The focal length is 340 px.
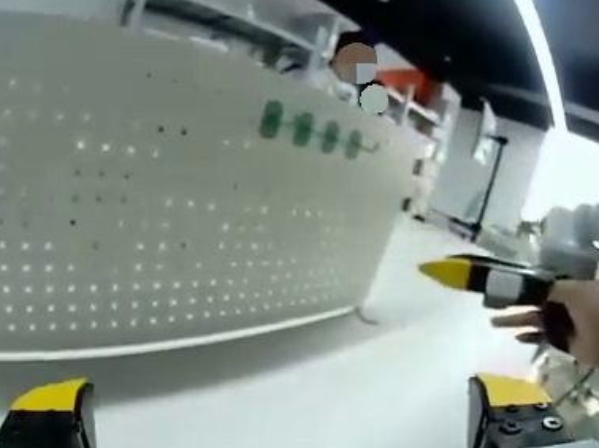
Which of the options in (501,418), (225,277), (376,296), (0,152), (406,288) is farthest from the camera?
(406,288)

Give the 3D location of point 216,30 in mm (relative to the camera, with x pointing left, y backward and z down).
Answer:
(680, -2455, -1640)

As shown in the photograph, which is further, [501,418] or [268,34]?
[268,34]

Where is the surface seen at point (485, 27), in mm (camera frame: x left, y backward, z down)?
(-2002, -2719, -2061)

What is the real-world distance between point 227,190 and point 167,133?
0.329 ft

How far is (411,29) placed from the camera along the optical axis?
10.645ft

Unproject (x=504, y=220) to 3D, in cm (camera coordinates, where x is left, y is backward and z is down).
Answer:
(-306.8, -436.4, -5.2)

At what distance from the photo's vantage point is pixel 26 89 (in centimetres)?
20.0

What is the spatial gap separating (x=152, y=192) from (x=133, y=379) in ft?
0.729

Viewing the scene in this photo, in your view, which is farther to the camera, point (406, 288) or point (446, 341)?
point (406, 288)

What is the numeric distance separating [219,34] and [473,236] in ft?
8.352

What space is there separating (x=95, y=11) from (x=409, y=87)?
3445 millimetres

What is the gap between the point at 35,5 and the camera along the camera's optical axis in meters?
1.489

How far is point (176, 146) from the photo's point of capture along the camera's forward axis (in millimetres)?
320

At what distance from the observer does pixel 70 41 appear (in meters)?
0.210

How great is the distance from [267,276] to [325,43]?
266.5 cm

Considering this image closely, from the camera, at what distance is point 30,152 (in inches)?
8.85

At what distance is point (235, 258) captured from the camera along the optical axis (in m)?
0.426

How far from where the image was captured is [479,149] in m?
1.998

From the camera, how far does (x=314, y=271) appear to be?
1.777 ft

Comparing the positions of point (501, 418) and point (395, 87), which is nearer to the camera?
point (501, 418)

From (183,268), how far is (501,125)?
568.0 centimetres

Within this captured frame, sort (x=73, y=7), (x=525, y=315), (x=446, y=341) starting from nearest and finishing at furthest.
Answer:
(x=525, y=315), (x=446, y=341), (x=73, y=7)
